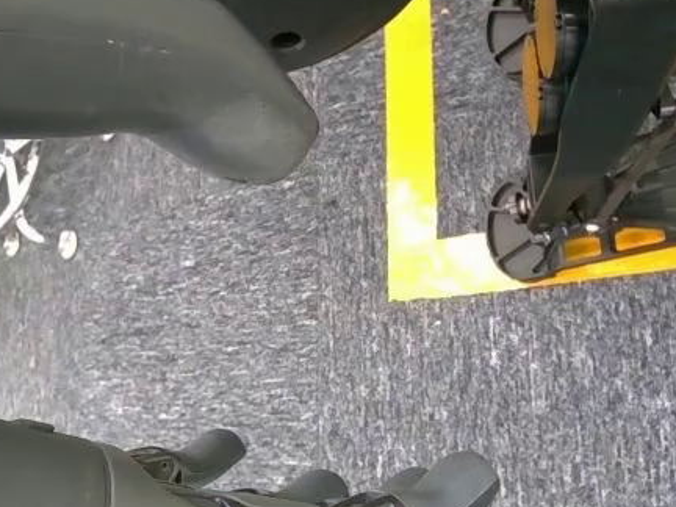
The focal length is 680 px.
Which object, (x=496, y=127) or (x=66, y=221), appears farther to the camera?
(x=66, y=221)

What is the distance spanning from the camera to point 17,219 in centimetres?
103.7

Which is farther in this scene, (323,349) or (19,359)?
(19,359)

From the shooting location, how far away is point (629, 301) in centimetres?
47.2

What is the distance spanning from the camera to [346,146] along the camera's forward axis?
668 millimetres

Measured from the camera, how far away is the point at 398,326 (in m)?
0.588

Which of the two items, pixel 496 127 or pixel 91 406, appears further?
pixel 91 406

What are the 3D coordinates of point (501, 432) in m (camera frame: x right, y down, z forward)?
(0.124, 0.137, 0.508)

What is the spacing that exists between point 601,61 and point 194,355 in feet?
1.893

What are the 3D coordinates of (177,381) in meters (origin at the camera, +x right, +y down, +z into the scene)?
(-0.184, 0.146, 0.756)

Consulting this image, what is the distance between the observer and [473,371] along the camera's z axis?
535 mm

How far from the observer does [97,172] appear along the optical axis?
3.114 feet

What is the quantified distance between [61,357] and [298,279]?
44.5 cm

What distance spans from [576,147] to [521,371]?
220mm

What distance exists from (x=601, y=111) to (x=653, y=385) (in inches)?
8.95

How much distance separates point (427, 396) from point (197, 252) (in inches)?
13.58

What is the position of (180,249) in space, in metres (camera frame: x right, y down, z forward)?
(-0.187, -0.004, 0.797)

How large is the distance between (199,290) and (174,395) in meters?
0.124

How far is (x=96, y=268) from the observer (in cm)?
90.5

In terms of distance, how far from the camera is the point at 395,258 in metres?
0.606

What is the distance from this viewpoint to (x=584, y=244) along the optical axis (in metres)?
0.491
